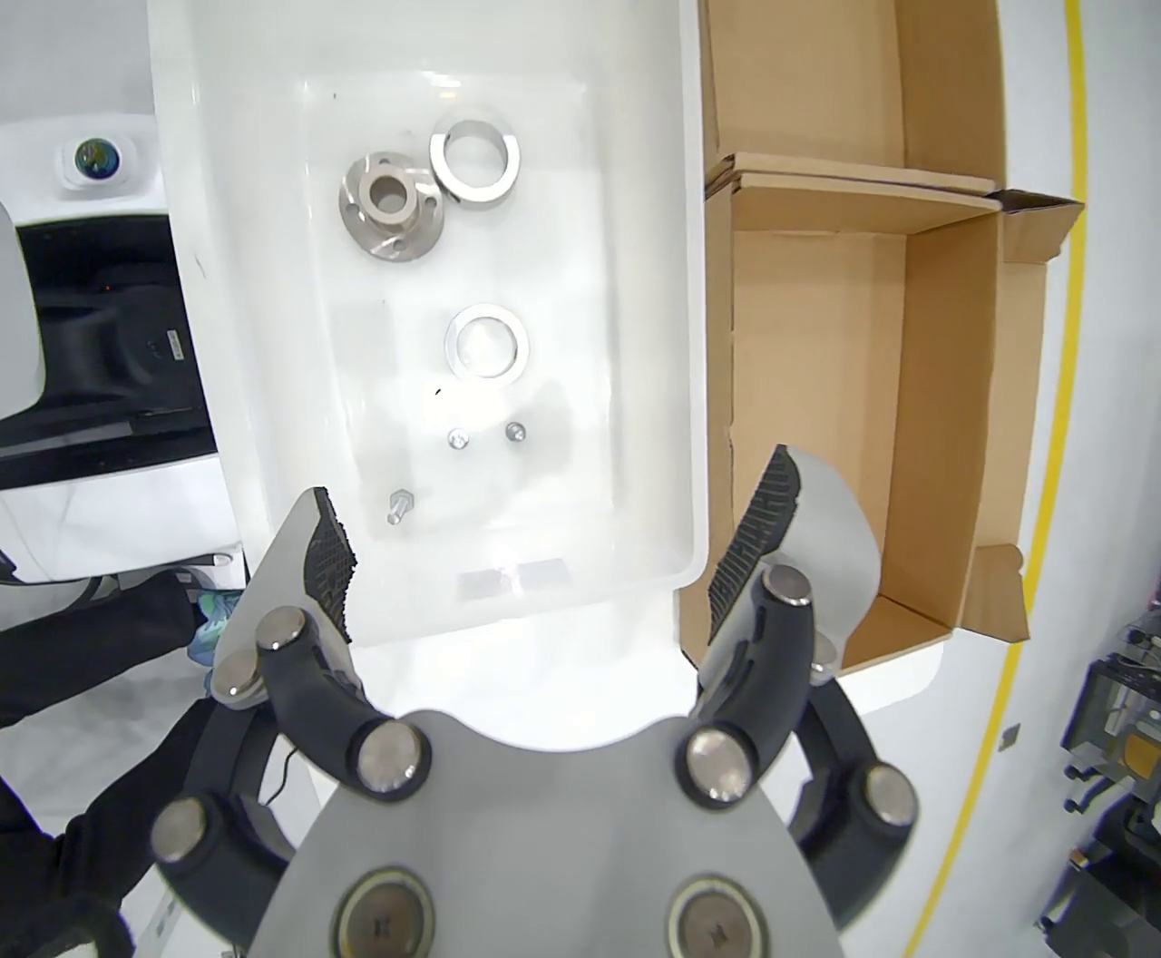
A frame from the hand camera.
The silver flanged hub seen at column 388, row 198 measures fifty-four millimetres across.
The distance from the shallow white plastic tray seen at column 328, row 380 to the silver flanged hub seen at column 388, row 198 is one hundred eight millimetres.
